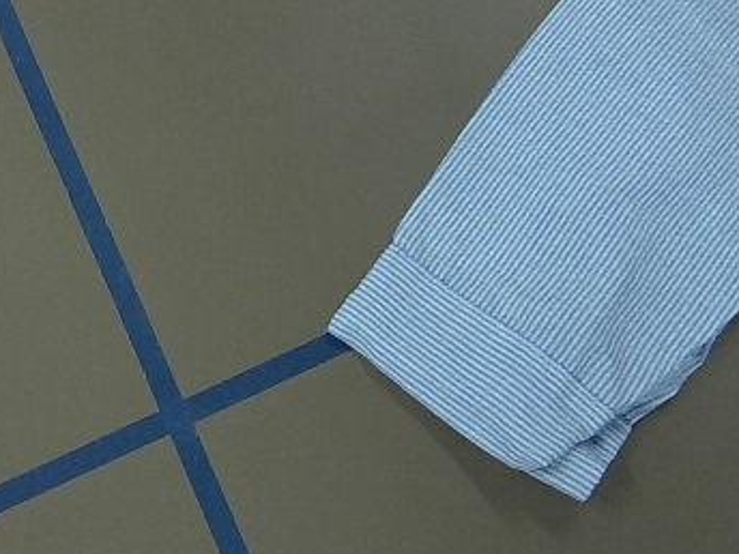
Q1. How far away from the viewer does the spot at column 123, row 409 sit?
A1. 0.386 m.

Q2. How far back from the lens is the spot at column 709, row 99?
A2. 0.424 m.

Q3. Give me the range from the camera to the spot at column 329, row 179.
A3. 0.409 m.

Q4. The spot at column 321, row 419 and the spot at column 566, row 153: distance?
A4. 0.146 m.

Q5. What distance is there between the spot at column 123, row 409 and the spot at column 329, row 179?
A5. 0.124 m.

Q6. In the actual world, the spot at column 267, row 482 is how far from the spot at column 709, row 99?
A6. 0.237 m.

